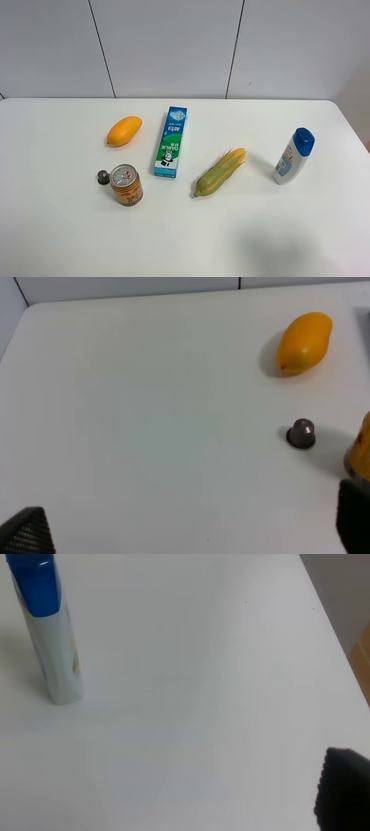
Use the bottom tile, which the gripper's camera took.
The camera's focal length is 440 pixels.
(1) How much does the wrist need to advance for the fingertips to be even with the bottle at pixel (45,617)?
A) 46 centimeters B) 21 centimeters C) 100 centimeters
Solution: B)
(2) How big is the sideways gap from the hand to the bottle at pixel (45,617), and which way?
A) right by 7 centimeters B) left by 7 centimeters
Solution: B)
